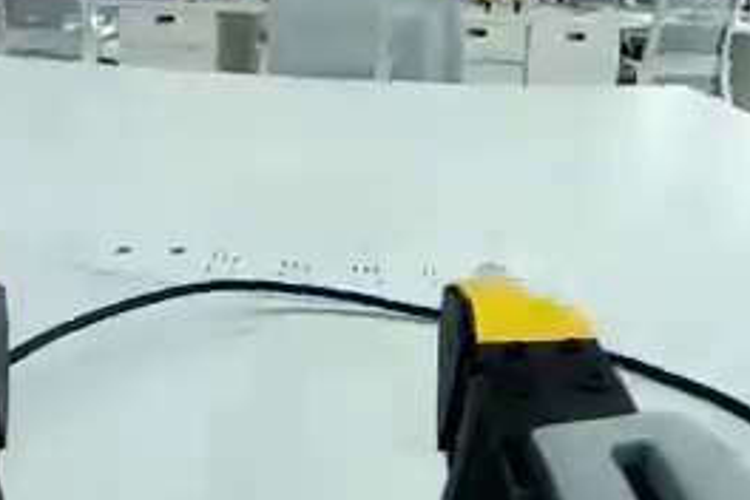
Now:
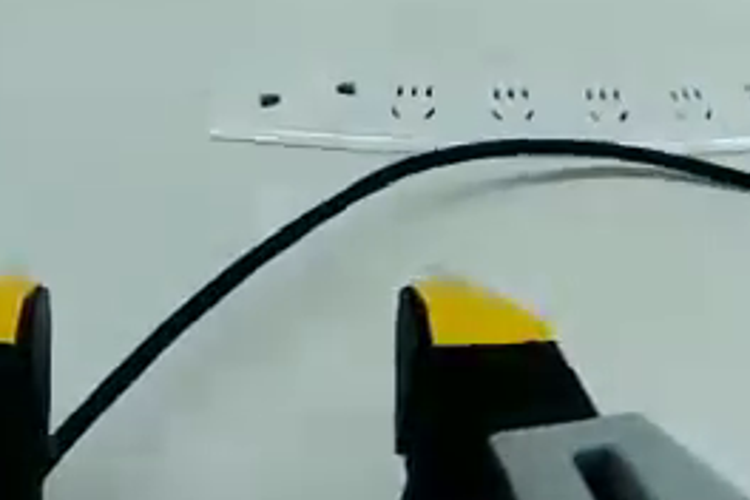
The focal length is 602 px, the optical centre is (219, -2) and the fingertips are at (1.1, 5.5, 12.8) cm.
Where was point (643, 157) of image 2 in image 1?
[426, 313]
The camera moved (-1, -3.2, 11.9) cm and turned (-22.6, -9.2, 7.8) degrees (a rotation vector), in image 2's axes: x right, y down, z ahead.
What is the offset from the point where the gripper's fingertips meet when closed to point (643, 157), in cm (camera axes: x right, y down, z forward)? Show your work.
Match in image 1: (426, 313)
Lens distortion: too large to triangulate
Depth by eye ≈ 17.1 cm
Right of the camera ≈ 15.2 cm
Down from the camera ≈ 5.7 cm
Offset = (right, down, depth) - fingertips = (15.2, 5.7, 17.1) - (1.1, 5.5, 12.8) = (14.1, 0.2, 4.3) cm
Between the fingers? no
